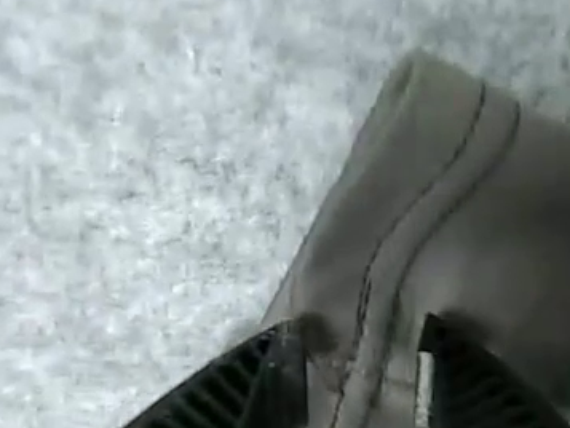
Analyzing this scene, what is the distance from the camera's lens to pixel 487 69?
117mm

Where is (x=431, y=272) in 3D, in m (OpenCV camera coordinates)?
(0.026, 0.010, 0.128)

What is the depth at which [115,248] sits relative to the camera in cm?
13.7

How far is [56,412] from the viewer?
0.158 m

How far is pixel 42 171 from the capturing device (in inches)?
5.17

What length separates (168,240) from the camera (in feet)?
0.445

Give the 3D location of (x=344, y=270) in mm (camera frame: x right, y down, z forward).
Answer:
(11, 10, 129)

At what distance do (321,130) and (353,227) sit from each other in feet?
0.058

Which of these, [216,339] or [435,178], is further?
[216,339]

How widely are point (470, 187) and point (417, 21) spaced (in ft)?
0.093

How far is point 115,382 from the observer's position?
0.152m

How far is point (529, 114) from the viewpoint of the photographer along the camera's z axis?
11.6cm

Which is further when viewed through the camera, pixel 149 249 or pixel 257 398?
pixel 149 249

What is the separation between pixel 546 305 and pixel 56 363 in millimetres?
97

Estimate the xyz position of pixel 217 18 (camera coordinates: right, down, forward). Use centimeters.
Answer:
(-1.1, -3.1, 11.6)

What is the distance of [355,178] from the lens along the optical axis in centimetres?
12.3

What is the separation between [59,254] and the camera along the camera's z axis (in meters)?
0.139

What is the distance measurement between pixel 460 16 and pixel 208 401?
0.071 meters

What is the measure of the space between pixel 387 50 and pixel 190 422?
65 mm

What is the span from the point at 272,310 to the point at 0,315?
5.3 cm

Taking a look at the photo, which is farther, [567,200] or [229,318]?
[229,318]
